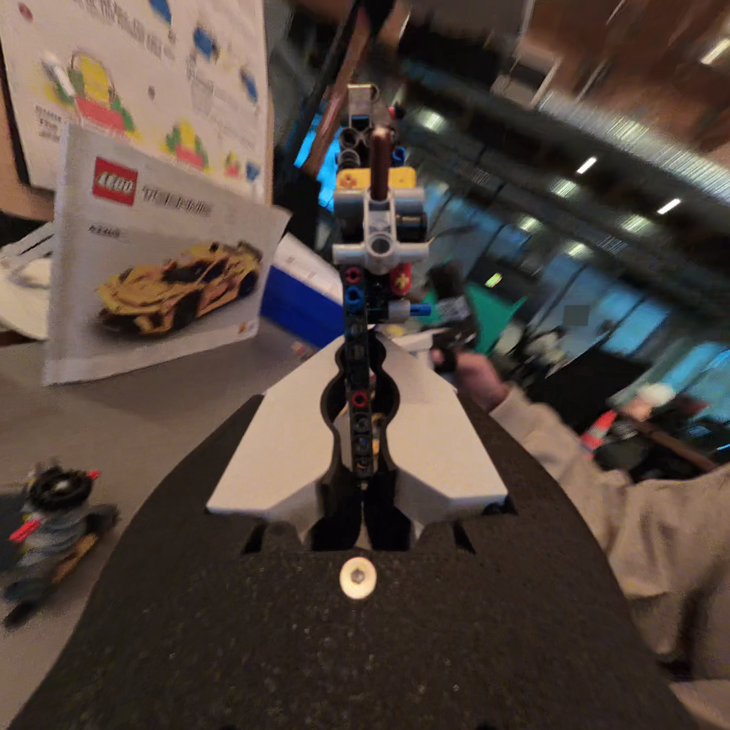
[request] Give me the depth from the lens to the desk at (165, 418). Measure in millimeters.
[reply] 271
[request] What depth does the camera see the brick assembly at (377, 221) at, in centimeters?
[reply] 8.4
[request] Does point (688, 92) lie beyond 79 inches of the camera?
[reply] Yes
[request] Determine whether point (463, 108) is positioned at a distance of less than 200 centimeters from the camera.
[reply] No
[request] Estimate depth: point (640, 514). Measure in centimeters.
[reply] 34.5
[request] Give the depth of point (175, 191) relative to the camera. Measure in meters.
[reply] 0.254
